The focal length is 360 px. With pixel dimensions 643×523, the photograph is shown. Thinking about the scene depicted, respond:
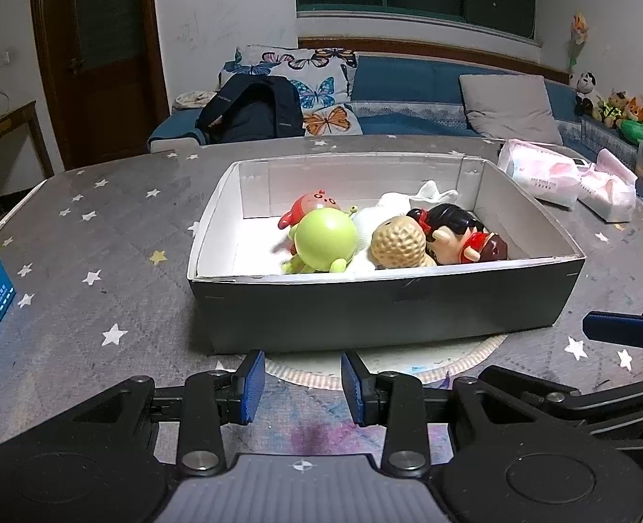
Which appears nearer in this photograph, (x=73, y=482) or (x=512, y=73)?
(x=73, y=482)

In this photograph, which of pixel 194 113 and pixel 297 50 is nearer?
pixel 194 113

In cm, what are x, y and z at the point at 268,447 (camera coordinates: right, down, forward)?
(-2.9, 10.5, 18.1)

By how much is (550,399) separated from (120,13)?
2.431m

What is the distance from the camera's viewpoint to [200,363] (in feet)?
0.749

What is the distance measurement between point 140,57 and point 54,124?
0.687 meters

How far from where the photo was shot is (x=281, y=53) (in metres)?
1.506

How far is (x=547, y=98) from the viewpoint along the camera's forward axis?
63.28 inches

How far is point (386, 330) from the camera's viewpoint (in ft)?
0.742

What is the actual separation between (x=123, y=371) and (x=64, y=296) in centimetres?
13.3

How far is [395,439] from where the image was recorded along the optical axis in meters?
0.066

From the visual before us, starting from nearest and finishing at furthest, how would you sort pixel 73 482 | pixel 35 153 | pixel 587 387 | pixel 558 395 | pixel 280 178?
pixel 73 482
pixel 558 395
pixel 587 387
pixel 280 178
pixel 35 153

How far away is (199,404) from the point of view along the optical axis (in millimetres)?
78

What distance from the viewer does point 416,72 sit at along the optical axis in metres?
1.674

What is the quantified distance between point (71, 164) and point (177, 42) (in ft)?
3.410

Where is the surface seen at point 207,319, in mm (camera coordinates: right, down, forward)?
(-71, 36, 212)

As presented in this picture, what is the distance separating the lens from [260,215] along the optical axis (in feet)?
1.208

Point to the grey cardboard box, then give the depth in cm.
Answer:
(377,310), 21.3 cm
